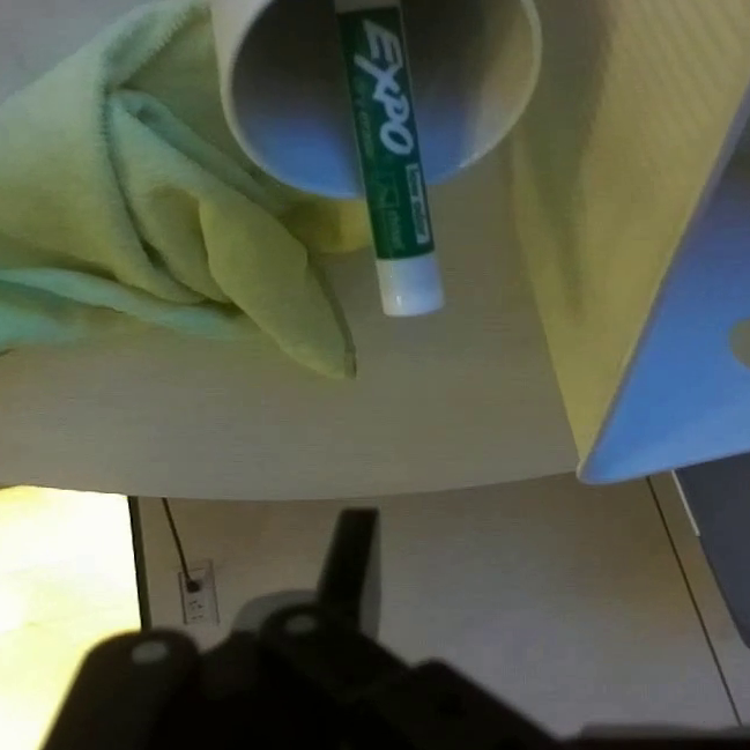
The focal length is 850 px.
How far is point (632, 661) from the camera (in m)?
1.630
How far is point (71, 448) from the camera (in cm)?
57.1
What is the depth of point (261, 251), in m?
0.353
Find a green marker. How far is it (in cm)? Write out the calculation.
Location: (396, 163)
Edges: (360, 165), (420, 157)
Size in pixels = sqrt((420 - 360)^2 + (165 - 157)^2) = 61 px
Actual size ≈ 1.6 cm
Depth = focal length * actual size / size in pixels = 850 * 1.6 / 61 = 22.3 cm
